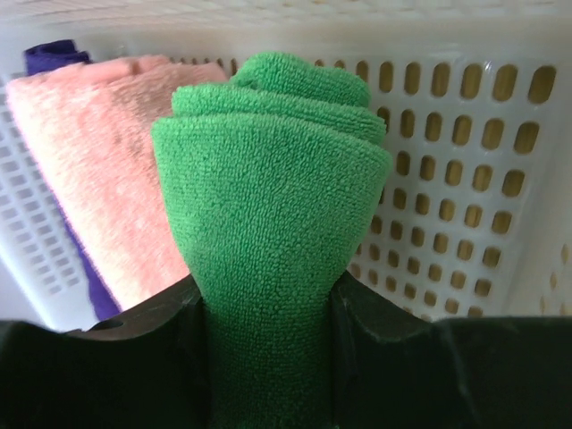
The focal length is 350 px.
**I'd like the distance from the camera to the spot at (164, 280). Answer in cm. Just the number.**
14.3

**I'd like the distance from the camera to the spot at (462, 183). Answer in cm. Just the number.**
13.0

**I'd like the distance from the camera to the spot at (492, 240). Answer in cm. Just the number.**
13.3

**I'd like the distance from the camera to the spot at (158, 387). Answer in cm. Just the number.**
7.2

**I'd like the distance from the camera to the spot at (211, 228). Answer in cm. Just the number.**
8.5

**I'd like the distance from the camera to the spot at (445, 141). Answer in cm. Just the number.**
12.7

